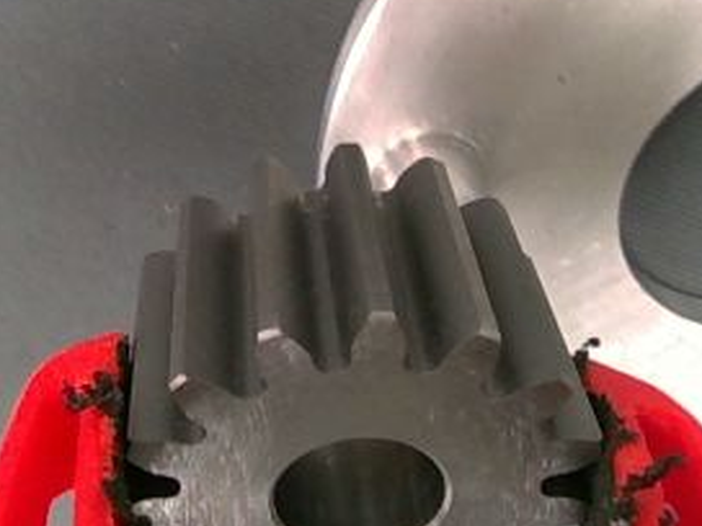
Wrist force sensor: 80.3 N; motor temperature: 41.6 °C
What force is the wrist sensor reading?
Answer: The wrist force sensor reads 80.3 N.
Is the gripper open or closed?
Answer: Closed around a gear.
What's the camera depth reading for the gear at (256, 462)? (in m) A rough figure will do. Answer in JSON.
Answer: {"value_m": 0.08}
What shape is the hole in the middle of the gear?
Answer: The hole in the gear is round.
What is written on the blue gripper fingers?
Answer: The gripper fingers are red, not blue, and no writing can be seen on them.
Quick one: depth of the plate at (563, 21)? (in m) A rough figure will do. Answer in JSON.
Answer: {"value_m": 0.14}
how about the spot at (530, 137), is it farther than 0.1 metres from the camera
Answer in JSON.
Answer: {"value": true}
